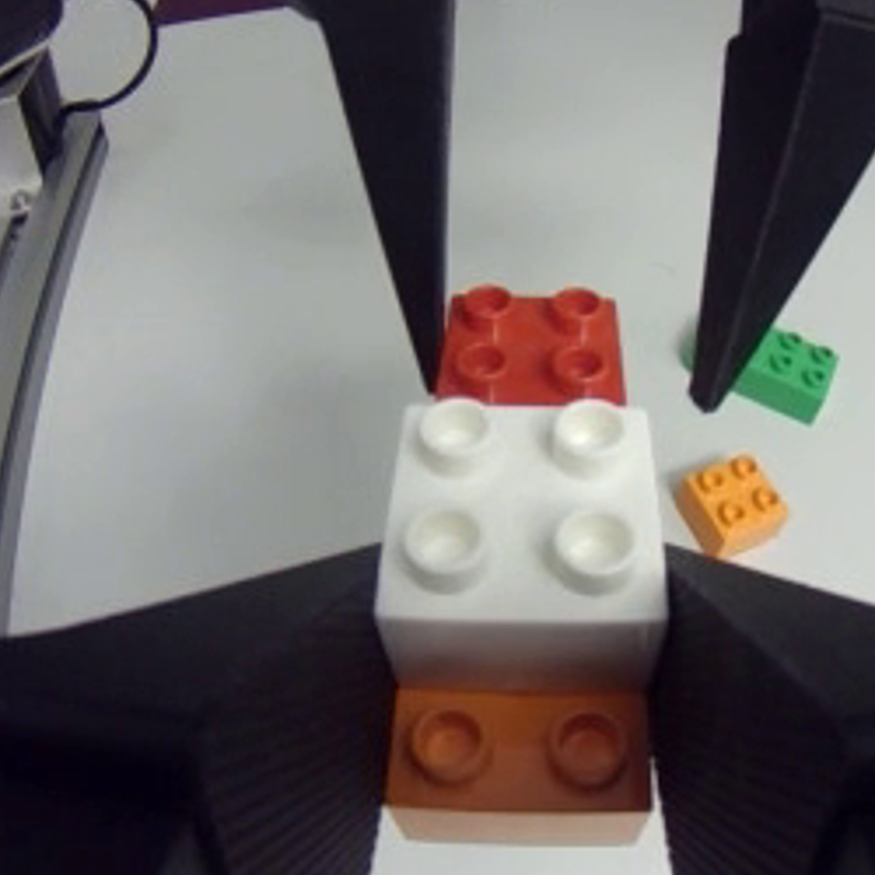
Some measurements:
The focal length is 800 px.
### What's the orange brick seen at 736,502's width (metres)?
0.036 metres

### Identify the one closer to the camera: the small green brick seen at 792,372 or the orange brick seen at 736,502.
The orange brick

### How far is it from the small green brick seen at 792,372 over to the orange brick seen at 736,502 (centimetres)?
8.1 centimetres

